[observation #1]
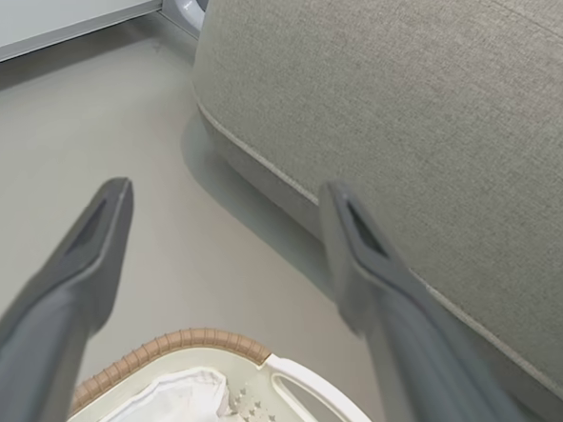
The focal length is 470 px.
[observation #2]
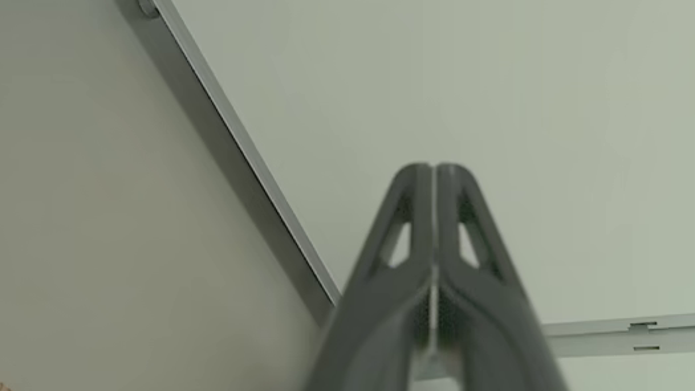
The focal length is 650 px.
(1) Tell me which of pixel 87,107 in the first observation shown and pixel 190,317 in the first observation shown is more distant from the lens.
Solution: pixel 87,107 in the first observation shown
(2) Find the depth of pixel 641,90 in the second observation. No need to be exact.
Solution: 62cm
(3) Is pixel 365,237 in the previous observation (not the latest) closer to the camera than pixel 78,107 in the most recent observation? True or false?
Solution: true
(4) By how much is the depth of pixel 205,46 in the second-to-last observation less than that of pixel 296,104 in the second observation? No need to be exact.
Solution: 30cm
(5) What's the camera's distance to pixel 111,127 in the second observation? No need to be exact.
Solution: 71cm
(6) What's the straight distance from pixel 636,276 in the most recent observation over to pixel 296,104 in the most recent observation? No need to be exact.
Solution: 48cm
